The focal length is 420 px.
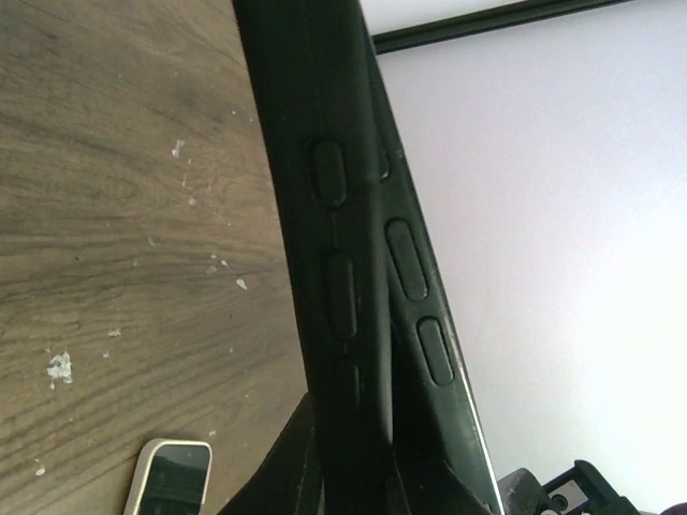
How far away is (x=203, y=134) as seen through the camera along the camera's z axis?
0.40 meters

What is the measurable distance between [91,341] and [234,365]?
16.6cm

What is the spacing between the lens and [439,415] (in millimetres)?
65

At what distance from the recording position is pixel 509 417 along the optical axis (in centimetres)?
80.4

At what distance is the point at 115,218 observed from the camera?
0.987 feet

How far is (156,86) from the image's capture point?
0.34 metres

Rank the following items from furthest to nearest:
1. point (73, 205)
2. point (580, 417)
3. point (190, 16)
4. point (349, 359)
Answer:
point (580, 417) > point (190, 16) > point (73, 205) > point (349, 359)

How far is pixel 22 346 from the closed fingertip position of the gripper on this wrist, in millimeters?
235

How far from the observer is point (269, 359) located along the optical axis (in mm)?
491

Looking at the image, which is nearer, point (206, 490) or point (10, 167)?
point (206, 490)

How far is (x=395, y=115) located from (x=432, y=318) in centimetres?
85.7

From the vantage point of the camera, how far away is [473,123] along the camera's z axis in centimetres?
80.7

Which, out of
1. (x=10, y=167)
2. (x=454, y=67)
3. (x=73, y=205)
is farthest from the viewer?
(x=454, y=67)

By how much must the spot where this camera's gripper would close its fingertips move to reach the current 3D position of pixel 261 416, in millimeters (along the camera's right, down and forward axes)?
(-97, 139, 372)

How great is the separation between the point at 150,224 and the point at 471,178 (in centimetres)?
63.6

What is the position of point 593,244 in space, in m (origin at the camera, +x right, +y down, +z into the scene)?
(0.438, -0.031, 0.745)

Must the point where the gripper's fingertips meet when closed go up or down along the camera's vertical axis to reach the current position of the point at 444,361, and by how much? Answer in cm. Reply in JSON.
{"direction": "up", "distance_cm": 2.0}

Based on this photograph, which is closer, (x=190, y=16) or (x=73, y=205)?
(x=73, y=205)

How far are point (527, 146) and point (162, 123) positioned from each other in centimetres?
65.7

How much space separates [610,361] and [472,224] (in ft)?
1.12

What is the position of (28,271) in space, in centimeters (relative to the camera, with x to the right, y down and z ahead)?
(-18.6, 0.6, 24.2)

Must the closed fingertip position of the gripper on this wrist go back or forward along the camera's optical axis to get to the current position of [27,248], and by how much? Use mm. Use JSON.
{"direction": "forward", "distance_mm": 147}

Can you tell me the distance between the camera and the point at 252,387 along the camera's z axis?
0.46 metres

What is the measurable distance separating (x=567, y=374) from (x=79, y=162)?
0.81 metres

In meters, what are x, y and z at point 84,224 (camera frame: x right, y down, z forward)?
(-0.176, -0.024, 0.278)

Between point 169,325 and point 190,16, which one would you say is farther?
point 190,16

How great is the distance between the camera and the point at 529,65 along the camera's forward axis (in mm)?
770
